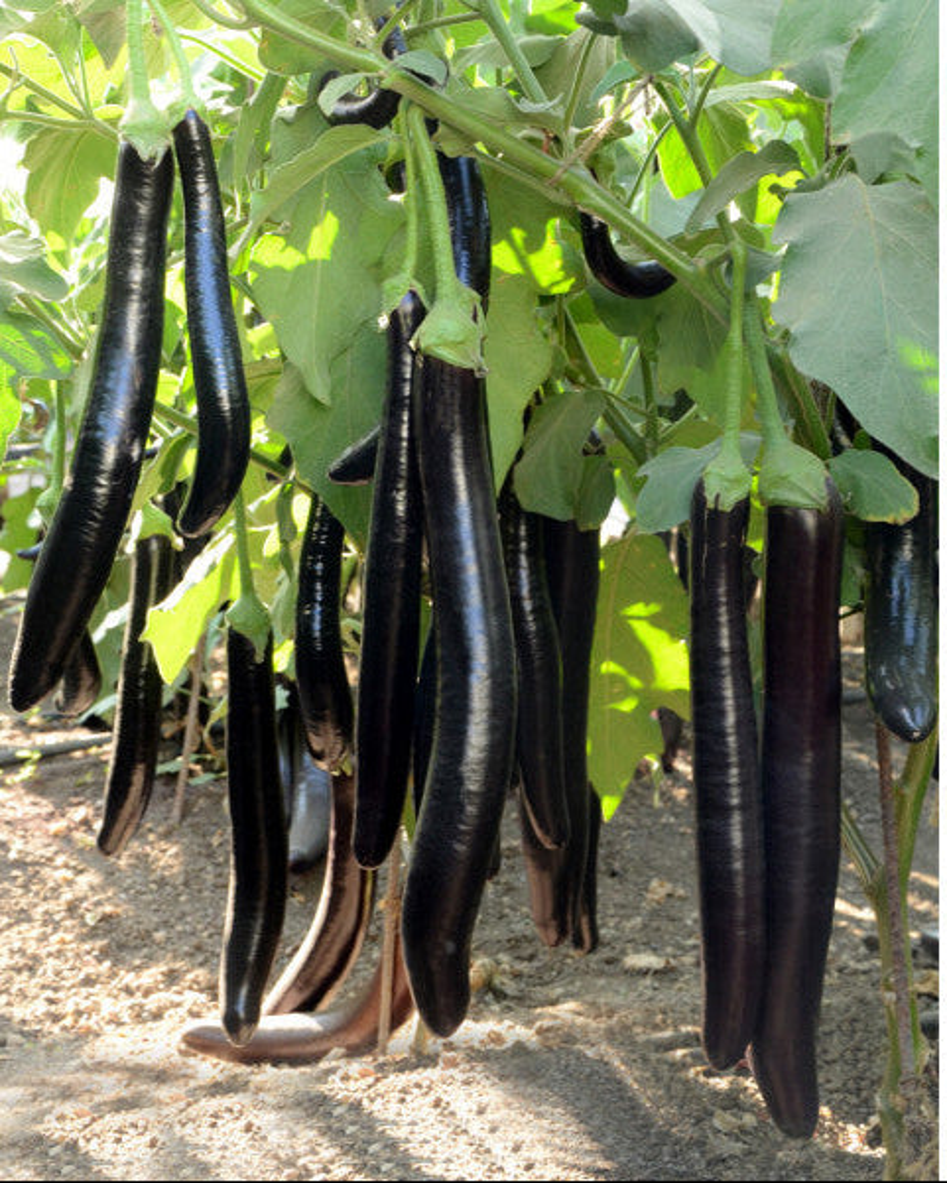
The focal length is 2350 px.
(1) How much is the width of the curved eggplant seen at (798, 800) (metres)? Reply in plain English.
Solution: Around 0.031 m across.
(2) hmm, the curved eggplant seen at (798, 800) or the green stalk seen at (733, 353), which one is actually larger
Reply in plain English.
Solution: That's the curved eggplant.
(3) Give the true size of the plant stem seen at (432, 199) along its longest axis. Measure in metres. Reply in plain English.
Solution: That's around 0.082 m.
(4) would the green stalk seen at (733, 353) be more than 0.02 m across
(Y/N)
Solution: N
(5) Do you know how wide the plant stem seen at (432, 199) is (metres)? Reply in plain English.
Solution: About 0.008 m.
